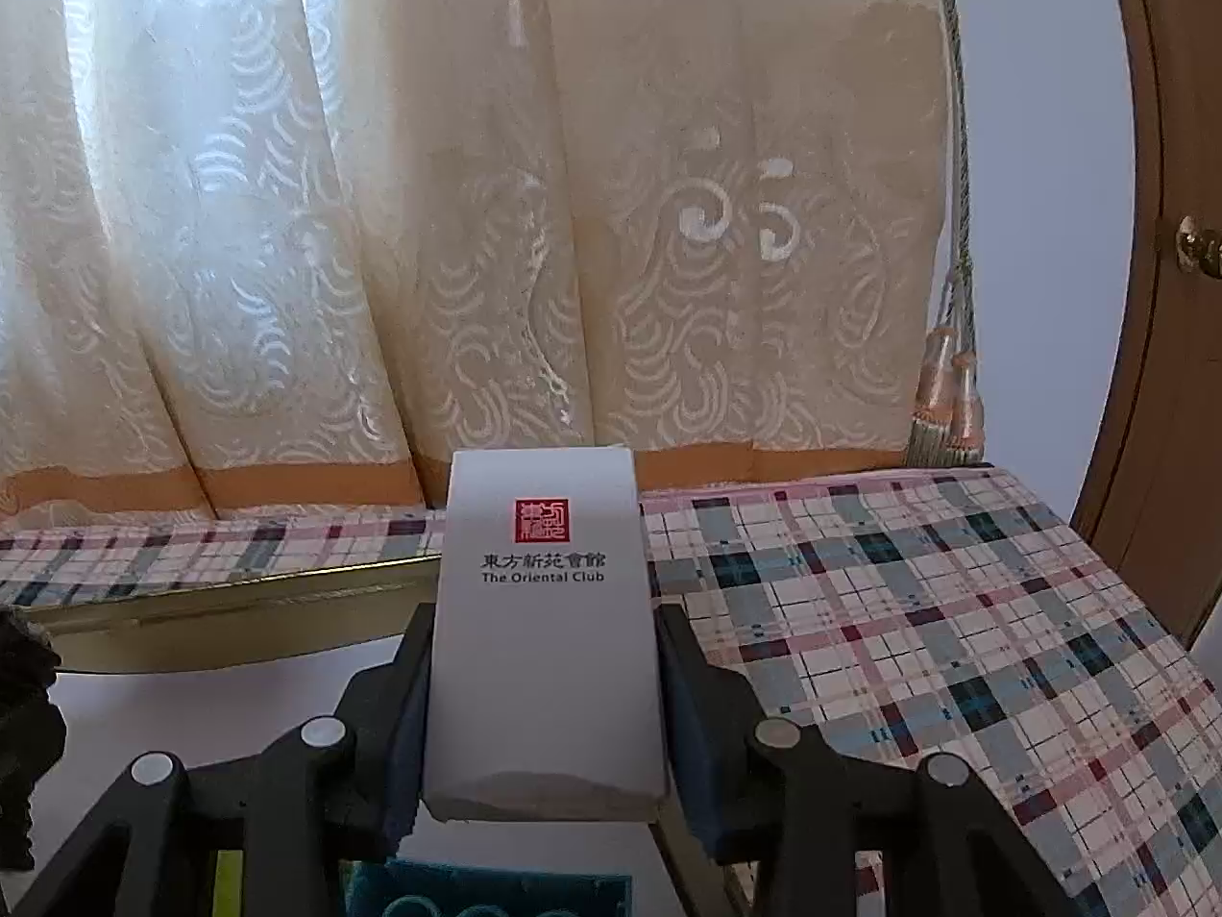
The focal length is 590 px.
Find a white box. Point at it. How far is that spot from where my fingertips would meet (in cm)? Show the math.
Where the fingertips would meet: at (549, 630), depth ≈ 12.9 cm
White box: at (549, 632), depth ≈ 10.3 cm
Ahead = object depth − fingertip depth = 10.3 − 12.9 = -2.6 cm
Right of the fingertips ≈ 0.0 cm
Down from the fingertips ≈ -0.7 cm
Distance = √(ahead² + right² + down²) = √((-2.6)² + 0.0² + (-0.7)²) = 2.7 cm
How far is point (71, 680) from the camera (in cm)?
19.2
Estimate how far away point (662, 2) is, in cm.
19.6
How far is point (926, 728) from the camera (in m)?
0.174
